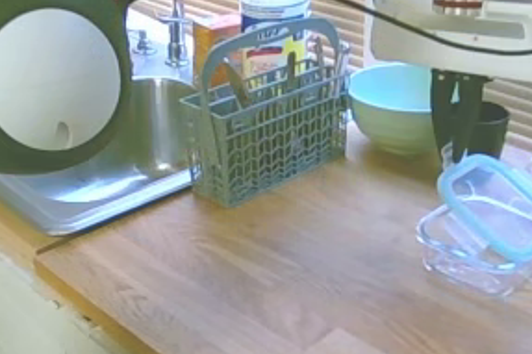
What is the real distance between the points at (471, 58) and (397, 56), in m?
0.086
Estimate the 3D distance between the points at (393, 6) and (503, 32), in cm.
12.2
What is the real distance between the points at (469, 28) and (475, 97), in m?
0.071
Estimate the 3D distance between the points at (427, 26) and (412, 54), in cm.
3.3
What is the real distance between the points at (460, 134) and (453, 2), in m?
0.136
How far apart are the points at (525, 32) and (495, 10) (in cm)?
3.5
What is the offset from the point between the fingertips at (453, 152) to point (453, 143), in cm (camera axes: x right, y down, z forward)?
-0.3, -0.9, -1.6
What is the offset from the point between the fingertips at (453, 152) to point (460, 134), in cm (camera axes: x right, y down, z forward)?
0.3, -1.8, -2.4
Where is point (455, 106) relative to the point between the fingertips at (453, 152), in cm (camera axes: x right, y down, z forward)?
-0.3, -4.6, -3.1
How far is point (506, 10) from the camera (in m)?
0.671
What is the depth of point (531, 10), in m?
0.655
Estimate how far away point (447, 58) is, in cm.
72.8
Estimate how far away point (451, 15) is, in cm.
71.5
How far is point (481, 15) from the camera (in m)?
0.696
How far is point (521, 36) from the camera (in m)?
0.676
